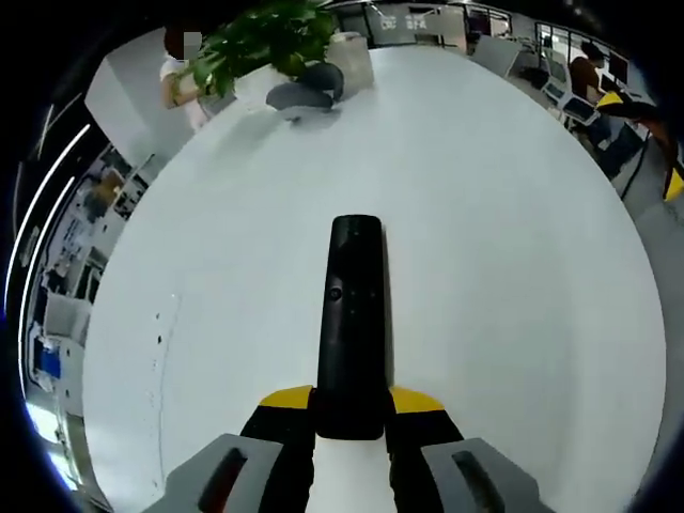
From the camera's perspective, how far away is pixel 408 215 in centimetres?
18.1

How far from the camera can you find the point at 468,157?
0.199 metres

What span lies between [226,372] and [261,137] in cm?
38.9

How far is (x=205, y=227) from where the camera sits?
0.818 feet

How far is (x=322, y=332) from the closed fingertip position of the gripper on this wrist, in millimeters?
26

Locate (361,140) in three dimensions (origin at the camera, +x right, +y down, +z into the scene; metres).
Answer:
(0.010, -0.168, 0.250)

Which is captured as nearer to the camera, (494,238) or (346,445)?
(346,445)

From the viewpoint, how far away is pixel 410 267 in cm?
16.0

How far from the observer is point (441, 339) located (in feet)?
0.437

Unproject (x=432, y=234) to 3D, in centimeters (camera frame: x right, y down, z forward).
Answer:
(6.2, -3.1, 16.8)

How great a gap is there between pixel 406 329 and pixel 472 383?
58 mm

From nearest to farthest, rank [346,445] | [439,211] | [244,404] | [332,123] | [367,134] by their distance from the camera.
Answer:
[346,445] → [244,404] → [439,211] → [367,134] → [332,123]

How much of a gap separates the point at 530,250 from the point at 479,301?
0.069 metres

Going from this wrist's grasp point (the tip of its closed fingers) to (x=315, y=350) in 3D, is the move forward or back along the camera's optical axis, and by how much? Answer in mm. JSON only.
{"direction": "forward", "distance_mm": 25}

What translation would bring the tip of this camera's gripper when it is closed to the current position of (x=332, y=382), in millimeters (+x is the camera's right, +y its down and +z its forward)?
(-9, 10, -7)

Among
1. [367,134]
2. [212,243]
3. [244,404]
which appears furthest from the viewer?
[367,134]

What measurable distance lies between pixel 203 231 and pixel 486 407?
0.344 meters

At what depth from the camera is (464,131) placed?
8.75 inches

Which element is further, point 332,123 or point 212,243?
point 332,123

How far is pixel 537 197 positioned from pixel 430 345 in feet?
0.600

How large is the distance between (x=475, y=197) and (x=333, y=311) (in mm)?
157

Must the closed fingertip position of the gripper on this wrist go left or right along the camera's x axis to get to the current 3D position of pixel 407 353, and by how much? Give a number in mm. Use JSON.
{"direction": "right", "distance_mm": 37}

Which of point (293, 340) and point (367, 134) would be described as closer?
point (293, 340)

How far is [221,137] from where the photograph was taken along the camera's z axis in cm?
43.2

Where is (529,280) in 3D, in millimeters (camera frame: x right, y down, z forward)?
(132, 5, 132)

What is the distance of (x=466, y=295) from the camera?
0.463 ft

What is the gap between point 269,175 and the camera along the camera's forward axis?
0.853ft
